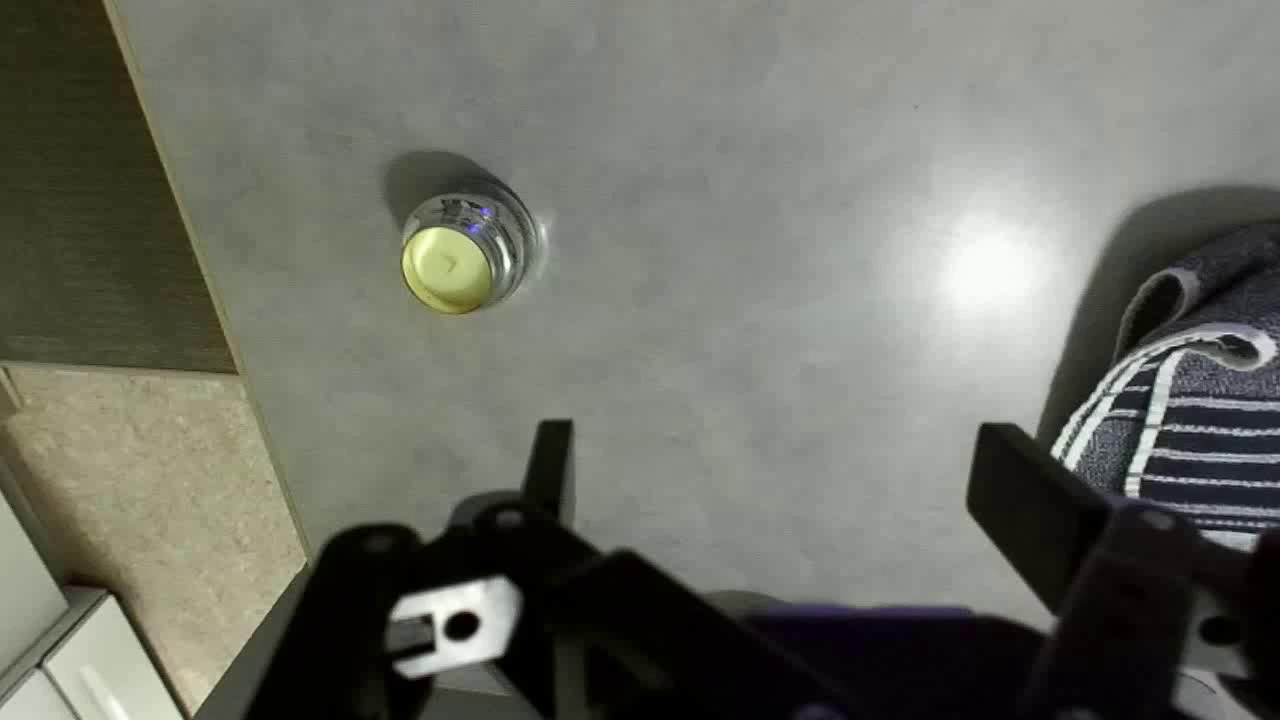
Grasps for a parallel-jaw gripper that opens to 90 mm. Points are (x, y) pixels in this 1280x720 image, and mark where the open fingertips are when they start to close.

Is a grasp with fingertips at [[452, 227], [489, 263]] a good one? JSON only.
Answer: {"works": false, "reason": "too_narrow"}

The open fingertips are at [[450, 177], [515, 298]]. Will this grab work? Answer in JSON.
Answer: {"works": true}

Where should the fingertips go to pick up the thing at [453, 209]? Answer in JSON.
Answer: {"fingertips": [[420, 195], [520, 293]]}

